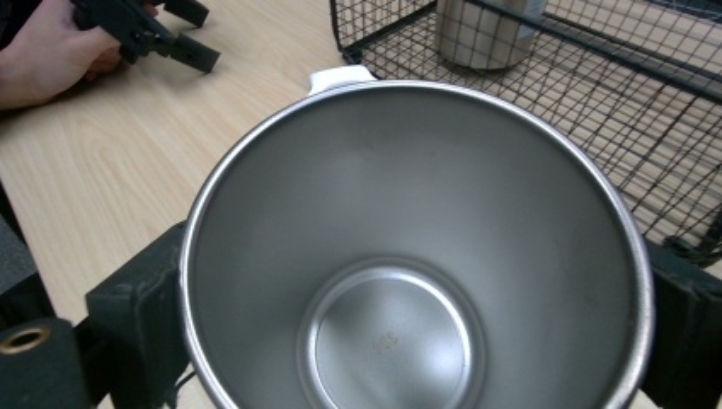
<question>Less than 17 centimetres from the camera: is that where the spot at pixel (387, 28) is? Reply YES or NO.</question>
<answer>NO</answer>
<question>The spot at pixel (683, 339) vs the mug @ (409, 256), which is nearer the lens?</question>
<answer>I'd say the spot at pixel (683, 339).</answer>
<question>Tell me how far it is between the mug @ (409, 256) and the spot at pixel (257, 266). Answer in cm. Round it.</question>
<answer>Best guess: 5 centimetres.</answer>
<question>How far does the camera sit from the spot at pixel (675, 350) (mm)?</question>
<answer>62 millimetres, roughly.</answer>
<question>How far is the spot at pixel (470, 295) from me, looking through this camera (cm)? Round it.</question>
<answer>The camera is 10 centimetres from the spot at pixel (470, 295).</answer>
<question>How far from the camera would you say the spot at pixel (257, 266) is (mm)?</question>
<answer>Looks like 88 millimetres.</answer>
